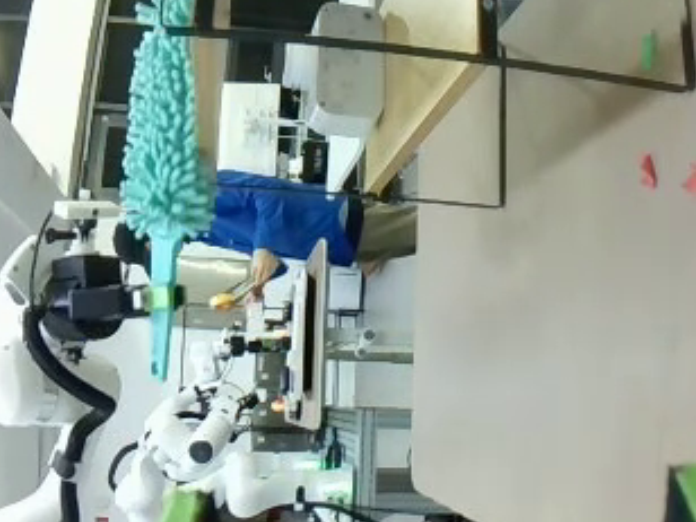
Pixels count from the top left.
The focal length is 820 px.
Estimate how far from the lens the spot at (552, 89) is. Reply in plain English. Somewhere near 30.8 inches.
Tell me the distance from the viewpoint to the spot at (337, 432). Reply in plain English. Roughly 107.1 inches.
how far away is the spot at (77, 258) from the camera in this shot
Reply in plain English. Approximately 32.6 inches.
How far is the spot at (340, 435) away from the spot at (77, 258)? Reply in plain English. Looks like 77.3 inches.
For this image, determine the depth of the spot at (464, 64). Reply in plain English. 21.0 inches, roughly.
